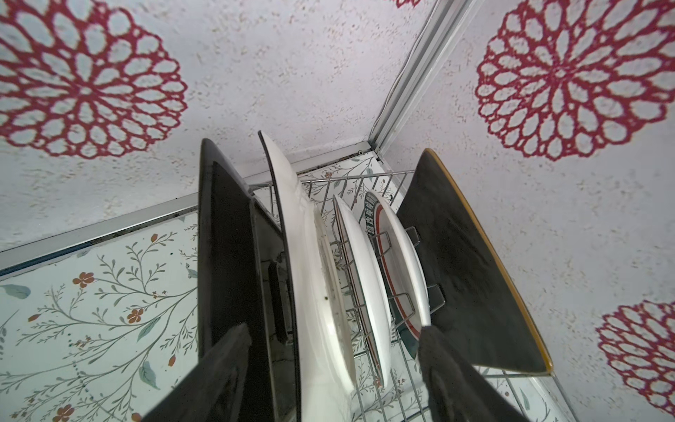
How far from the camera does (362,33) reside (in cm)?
33.7

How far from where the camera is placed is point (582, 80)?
0.287m

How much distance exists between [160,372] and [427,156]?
0.374 meters

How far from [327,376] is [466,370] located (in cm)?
9.6

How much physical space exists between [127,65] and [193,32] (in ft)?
0.222

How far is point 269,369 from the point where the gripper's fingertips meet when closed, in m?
0.071

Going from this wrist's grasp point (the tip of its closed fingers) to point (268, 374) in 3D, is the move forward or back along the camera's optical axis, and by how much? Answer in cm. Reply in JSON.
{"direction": "forward", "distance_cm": 4.3}

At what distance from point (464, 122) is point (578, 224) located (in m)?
0.217

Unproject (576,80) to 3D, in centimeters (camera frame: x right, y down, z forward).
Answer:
(29.8, -14.5, 29.1)

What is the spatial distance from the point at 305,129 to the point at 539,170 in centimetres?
37.9

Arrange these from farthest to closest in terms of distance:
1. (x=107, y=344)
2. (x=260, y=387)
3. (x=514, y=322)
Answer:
(x=107, y=344) > (x=514, y=322) > (x=260, y=387)

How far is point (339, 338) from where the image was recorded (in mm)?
162

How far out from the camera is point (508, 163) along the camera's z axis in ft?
1.252

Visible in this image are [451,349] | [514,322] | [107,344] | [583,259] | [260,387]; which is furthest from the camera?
[583,259]

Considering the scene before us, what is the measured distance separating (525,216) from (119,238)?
607mm

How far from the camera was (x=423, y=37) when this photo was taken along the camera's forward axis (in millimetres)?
390

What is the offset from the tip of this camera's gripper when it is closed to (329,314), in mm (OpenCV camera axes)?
(-3, 15, 58)

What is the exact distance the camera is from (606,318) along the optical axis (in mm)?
340

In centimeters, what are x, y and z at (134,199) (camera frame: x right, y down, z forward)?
(-29.5, -0.9, 34.6)

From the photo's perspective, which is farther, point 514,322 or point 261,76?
point 261,76

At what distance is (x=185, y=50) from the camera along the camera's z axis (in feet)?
0.787

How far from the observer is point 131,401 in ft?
0.823

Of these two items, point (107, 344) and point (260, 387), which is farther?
point (107, 344)

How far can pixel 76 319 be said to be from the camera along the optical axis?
269 mm

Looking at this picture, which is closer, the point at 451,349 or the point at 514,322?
the point at 451,349

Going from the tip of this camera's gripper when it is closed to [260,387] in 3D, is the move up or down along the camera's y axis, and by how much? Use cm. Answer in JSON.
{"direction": "down", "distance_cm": 4.2}

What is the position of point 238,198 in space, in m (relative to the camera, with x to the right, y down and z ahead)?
(-0.071, -0.005, 0.174)
